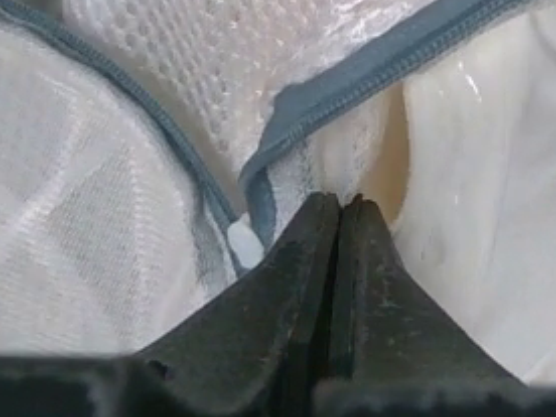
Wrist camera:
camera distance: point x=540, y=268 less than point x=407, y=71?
no
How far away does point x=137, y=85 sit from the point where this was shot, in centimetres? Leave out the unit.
16.7
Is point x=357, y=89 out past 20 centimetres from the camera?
no
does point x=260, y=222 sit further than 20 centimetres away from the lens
no
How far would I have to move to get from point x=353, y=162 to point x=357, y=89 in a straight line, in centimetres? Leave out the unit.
1.7
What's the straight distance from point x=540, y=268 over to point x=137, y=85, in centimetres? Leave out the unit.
8.2
